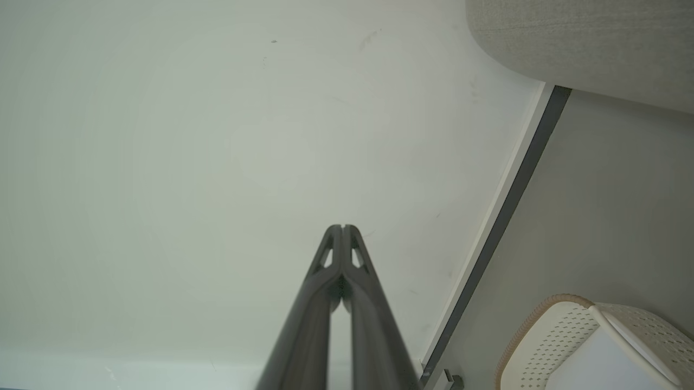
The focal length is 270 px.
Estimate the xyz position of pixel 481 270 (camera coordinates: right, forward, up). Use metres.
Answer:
(0.397, 0.774, -0.161)

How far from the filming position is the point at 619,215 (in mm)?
424

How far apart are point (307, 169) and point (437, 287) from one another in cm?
53.8

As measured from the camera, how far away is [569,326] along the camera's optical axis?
41.8 centimetres

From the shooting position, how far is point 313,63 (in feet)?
1.552

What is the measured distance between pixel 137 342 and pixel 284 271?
593mm

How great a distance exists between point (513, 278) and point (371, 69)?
0.601 m

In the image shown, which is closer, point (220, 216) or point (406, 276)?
point (220, 216)

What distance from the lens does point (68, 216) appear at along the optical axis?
0.591 metres

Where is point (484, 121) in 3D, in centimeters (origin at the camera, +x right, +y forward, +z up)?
(29.1, 54.9, 20.0)

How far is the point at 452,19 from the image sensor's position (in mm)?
448

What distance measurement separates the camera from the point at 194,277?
720 millimetres

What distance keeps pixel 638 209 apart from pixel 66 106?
3.354 ft

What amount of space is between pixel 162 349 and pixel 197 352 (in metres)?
0.110

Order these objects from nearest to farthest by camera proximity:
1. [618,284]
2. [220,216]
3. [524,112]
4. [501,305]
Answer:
[618,284] → [524,112] → [220,216] → [501,305]

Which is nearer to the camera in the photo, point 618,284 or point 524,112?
point 618,284

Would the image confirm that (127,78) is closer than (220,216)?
Yes

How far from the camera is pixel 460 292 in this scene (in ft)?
2.661

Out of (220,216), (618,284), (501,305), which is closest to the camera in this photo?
(618,284)

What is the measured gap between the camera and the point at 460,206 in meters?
0.659

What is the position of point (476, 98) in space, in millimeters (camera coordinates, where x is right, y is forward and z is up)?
(260, 523, 237)

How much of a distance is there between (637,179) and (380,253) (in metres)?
0.522

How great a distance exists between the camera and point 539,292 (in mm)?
582
